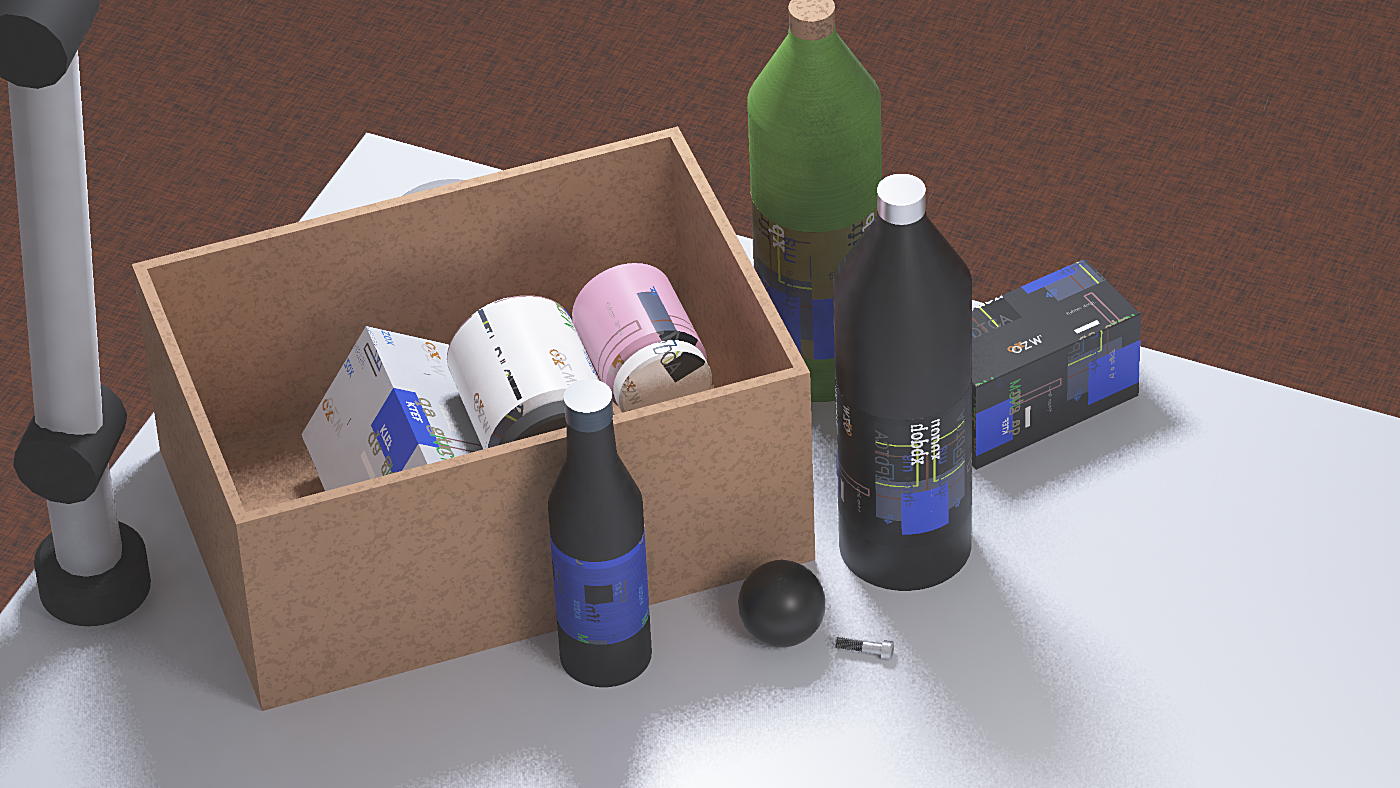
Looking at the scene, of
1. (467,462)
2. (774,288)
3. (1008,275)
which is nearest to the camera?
(467,462)

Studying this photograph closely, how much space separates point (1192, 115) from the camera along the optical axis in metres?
4.73

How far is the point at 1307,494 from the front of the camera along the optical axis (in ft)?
11.14

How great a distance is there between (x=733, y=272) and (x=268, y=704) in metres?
0.41

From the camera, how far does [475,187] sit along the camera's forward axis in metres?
3.40

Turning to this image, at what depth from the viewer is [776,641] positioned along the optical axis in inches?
129.33

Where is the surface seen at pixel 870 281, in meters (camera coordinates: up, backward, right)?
(0.070, -3.183, 0.107)

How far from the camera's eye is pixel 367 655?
129.31 inches

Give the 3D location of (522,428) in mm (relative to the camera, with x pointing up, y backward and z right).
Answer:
(-22, -3253, -113)

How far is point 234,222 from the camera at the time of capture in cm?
467.3

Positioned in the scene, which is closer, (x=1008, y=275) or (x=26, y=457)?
(x=26, y=457)

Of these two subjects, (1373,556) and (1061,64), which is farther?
(1061,64)

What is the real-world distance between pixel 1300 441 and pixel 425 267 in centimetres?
60.1

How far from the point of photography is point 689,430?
127.89 inches

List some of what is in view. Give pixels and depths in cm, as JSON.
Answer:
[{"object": "bolt", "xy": [867, 646], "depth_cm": 329.5}, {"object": "jar", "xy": [640, 337], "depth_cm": 327.7}]

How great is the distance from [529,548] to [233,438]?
29.5 centimetres

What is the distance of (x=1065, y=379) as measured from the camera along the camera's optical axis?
11.208 ft

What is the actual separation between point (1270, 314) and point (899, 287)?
140.9 cm
